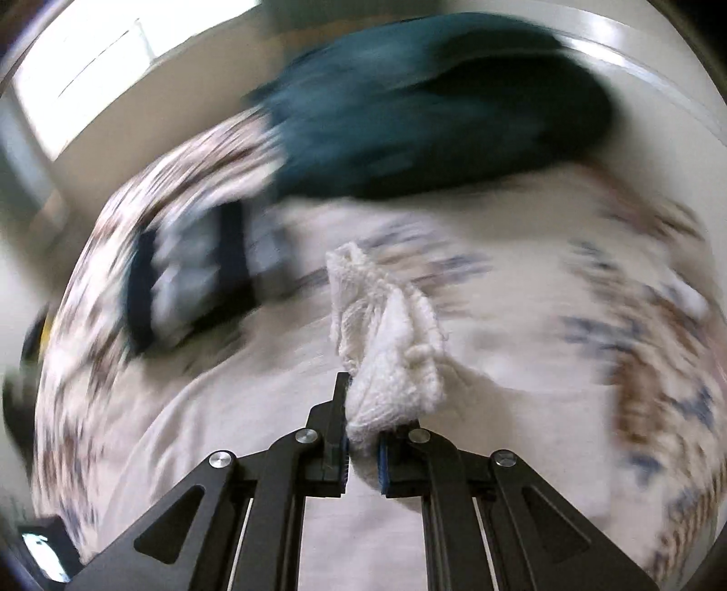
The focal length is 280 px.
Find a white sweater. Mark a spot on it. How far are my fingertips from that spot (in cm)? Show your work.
Where the fingertips would meet: at (367, 383), depth ~ 12.9 cm
White sweater: at (391, 336), depth ~ 9.5 cm
Forward = object depth - fingertip depth = 9.5 - 12.9 = -3.4 cm
Right of the fingertips ~ 0.8 cm
Down from the fingertips ~ -2.6 cm
Straight-line distance = sqrt(forward**2 + right**2 + down**2) = sqrt((-3.4)**2 + 0.8**2 + (-2.6)**2) = 4.4 cm
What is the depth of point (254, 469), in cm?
6.2
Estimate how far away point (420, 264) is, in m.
0.221
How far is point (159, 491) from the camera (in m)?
0.141
